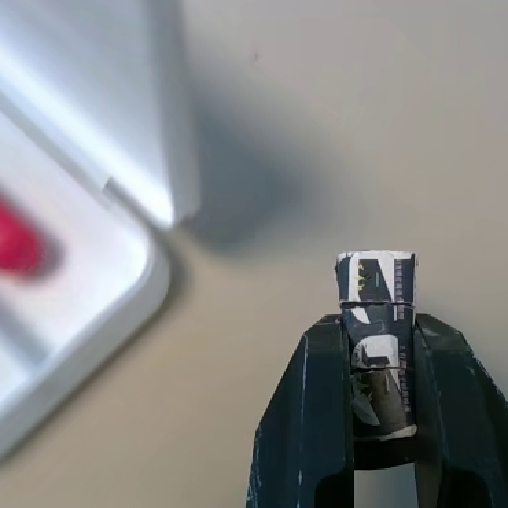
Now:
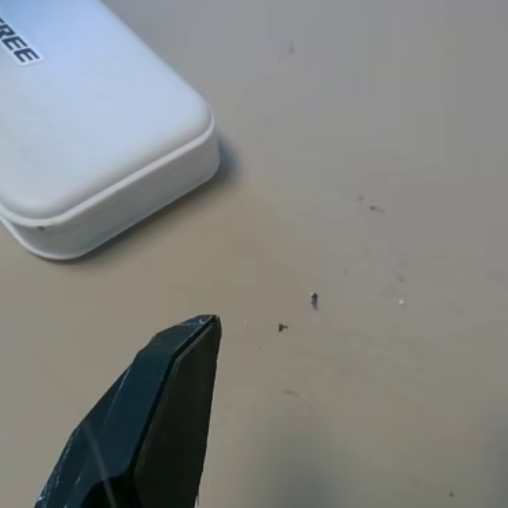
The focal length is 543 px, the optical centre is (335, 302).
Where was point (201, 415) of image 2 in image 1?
on the gripper
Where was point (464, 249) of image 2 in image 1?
out of view
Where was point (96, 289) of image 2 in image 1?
out of view
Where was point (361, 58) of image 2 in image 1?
[361, 60]
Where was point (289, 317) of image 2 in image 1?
out of view
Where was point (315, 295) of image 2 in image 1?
hidden
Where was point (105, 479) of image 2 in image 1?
on the gripper
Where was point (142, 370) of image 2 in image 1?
on the gripper
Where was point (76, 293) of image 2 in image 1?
out of view
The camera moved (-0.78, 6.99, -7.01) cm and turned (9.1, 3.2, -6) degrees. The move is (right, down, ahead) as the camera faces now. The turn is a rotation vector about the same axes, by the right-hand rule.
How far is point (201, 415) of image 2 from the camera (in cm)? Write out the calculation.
Match in image 1: it moves with the camera, so can't triangulate
Estimated depth ≈ 10.9 cm
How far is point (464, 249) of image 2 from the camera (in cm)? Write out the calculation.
Match in image 1: out of view, so can't triangulate
Estimated depth ≈ 22.2 cm
